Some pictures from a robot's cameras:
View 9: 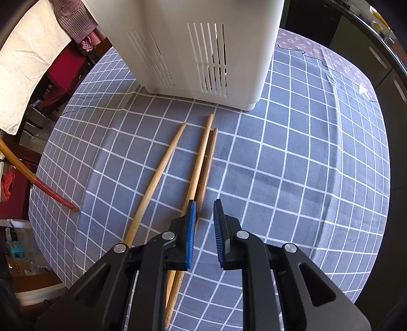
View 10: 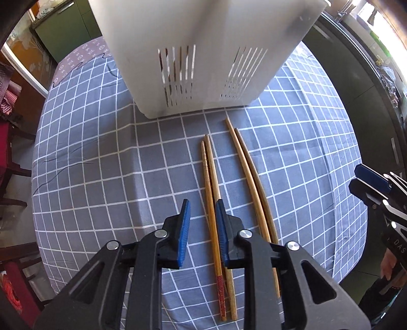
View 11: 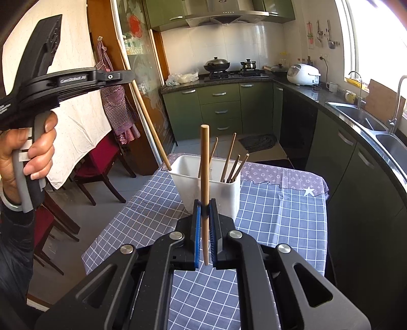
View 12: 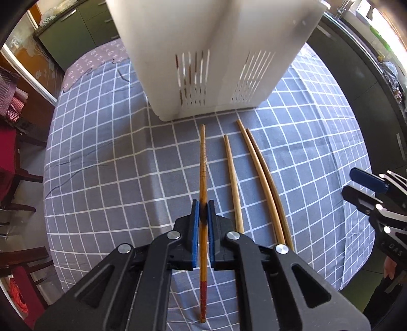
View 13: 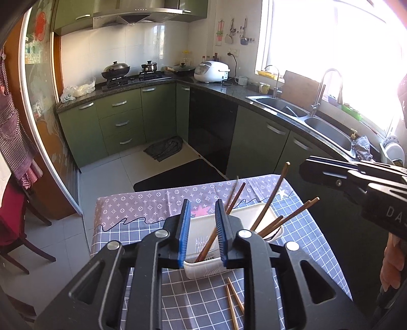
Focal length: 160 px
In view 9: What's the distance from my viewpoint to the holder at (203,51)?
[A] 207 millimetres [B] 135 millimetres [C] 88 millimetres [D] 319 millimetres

C

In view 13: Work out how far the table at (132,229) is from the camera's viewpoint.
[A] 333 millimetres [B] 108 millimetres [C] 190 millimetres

A

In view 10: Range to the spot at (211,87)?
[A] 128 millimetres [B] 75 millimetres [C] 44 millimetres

A

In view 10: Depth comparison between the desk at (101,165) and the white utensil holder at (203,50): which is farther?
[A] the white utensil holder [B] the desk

B

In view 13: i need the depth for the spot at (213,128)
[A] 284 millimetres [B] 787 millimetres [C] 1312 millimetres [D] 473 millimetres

C

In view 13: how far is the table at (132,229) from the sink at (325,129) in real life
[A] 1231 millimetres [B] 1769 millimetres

A

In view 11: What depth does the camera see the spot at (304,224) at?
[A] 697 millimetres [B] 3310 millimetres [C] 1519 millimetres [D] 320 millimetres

D

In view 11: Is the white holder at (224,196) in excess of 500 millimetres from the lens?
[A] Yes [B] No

B

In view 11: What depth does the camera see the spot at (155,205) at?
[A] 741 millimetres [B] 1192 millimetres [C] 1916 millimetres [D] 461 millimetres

D

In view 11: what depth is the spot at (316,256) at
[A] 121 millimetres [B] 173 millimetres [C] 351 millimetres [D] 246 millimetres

D

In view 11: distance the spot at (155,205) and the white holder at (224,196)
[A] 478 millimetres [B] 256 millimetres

B

